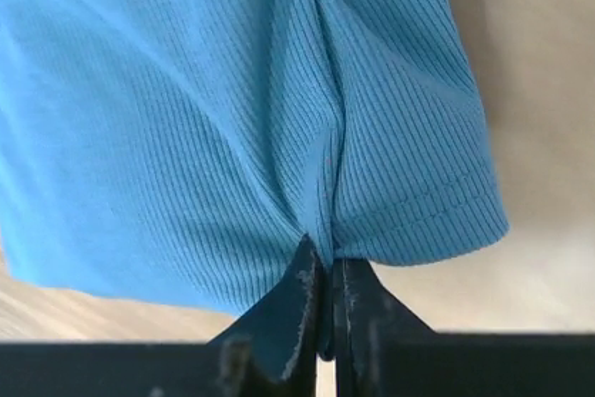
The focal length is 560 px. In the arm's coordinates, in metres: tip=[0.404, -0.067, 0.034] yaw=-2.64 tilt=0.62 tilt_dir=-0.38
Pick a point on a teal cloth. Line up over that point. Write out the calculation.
Teal cloth: at (187, 50)
Where the gripper would land: (359, 219)
Offset right in the picture ≈ -0.050 m
Offset up in the picture ≈ 0.047 m
Picture right, in the arm's axes = (cos(yaw), sin(yaw)) = (cos(-2.64), sin(-2.64)) = (-0.877, -0.481)
Picture up, in the arm's axes = (-sin(yaw), cos(yaw)) = (0.481, -0.877)
Move = offset right × picture right + offset up × picture up = -0.050 × (-0.877, -0.481) + 0.047 × (0.481, -0.877) = (0.066, -0.017) m
Goal = tip + move = (0.404, -0.067) + (0.066, -0.017) = (0.470, -0.084) m
Distance to move = √(0.066² + (-0.017)²) = 0.068 m
Lined up already (within 0.02 m)? 0.068 ≥ 0.02, so no
